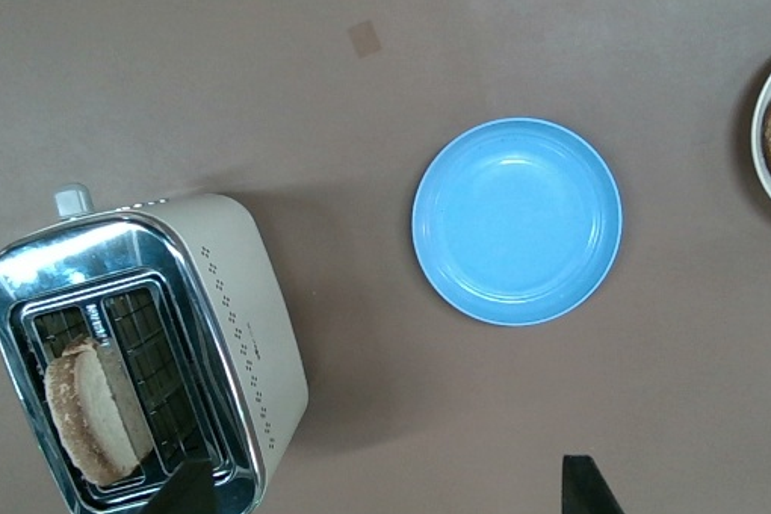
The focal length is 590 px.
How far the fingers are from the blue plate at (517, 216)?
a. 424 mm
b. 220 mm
a.
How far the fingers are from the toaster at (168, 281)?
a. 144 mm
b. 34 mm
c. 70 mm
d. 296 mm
d.
